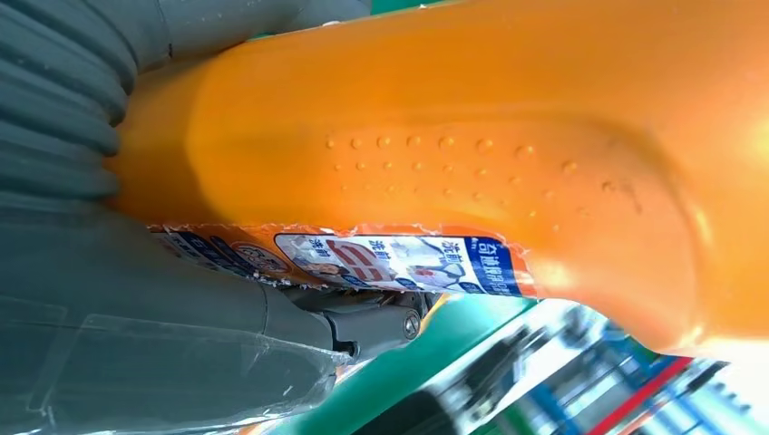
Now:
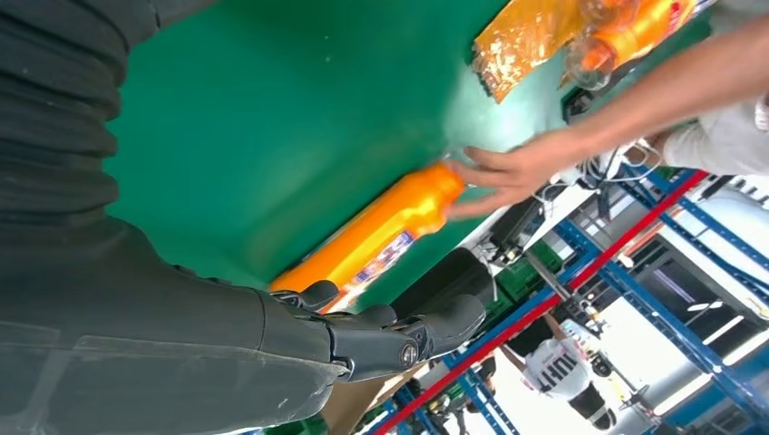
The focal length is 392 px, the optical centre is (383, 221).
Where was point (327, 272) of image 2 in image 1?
hidden
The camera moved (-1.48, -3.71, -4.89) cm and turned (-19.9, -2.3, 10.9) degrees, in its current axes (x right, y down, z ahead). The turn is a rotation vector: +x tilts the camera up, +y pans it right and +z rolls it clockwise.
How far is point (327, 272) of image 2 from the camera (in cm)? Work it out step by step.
Same point in image 1: hidden, so can't triangulate
Depth ≈ 43.5 cm
